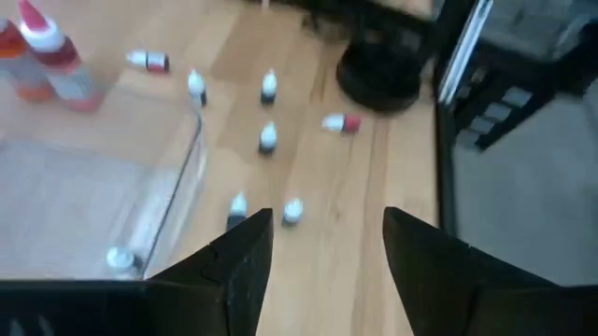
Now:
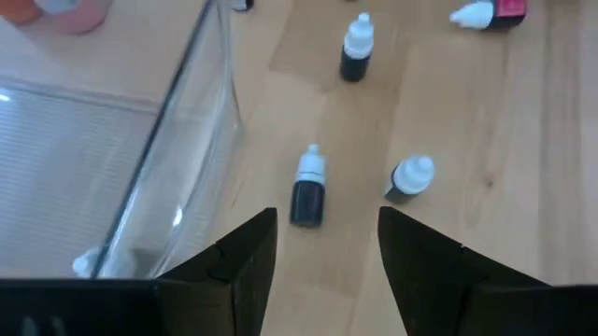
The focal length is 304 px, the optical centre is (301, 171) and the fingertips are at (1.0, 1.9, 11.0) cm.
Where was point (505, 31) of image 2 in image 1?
[351, 133]
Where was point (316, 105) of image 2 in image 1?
[243, 170]
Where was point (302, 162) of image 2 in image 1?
[233, 205]
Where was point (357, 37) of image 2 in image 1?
[268, 136]
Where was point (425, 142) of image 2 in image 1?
[304, 193]
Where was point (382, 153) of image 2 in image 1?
[280, 199]
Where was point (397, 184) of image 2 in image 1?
[285, 216]
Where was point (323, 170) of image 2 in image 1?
[246, 210]
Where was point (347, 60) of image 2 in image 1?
[261, 147]
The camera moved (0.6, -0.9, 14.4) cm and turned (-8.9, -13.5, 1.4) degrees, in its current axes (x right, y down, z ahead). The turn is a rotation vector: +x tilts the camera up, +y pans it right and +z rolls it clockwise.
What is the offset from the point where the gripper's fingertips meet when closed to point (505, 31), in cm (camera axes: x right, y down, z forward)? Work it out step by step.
Match in image 1: (351, 133)
Lens distortion: small
Corrected for the turn = (351, 133) rotated by (8.9, 13.5, -1.4) degrees = (431, 77)
Shift in x = 431 - 505 = -74 px
Pixels from centre = 431 - 301 = 130 px
Depth = (focal length * move right - pixels from centre * move ahead) / shift = (304 * 0.6 - 130 * 14.4) / (-74) = (182.4 - 1872) / (-74) = -1689.6 / (-74) = 22.8 cm
Right of the camera: about 15.5 cm
Down from the camera: about -10.7 cm
From the fingertips = (right, down, depth) - fingertips = (15.5, -10.7, 22.8) - (1.0, 1.9, 11.0) = (14.5, -12.6, 11.8) cm
Between the fingers? no
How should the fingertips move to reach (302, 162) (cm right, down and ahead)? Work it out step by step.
Match in image 1: (233, 205)
Lens distortion: small
Corrected for the turn = (233, 205) rotated by (8.9, 13.5, -1.4) degrees = (306, 158)
Shift in x = 306 - 302 = 4 px, too small to triangulate
Estimated depth: about 17.9 cm
Right of the camera = (x - centre x) * depth / focal length = (302 - 301) * 17.9 / 304 = 0.1 cm
Down from the camera = (y - centre y) * depth / focal length = (162 - 171) * 17.9 / 304 = -0.5 cm
From the fingertips = (right, down, depth) - fingertips = (0.1, -0.5, 17.9) - (1.0, 1.9, 11.0) = (-0.9, -2.4, 6.9) cm
Between the fingers? no
